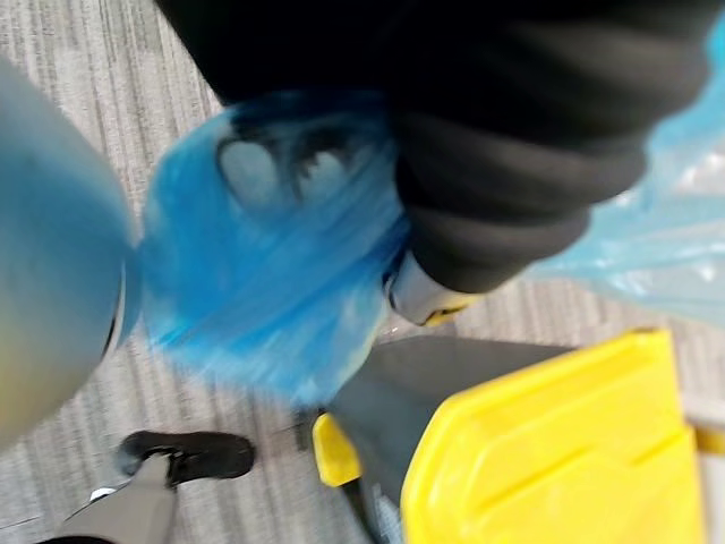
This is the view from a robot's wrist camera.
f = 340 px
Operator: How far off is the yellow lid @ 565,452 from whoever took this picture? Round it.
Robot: 27 centimeters
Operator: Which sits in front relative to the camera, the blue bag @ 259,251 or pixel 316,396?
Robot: the blue bag @ 259,251
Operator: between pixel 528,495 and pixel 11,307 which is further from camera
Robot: pixel 528,495
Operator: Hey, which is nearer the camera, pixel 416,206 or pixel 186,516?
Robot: pixel 416,206
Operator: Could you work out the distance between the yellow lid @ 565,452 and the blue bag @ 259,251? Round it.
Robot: 29 centimeters
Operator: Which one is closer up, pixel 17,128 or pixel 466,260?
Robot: pixel 466,260
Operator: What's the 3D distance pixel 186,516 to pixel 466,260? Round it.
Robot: 68 centimeters
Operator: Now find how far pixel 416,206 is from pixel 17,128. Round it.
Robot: 11 centimeters
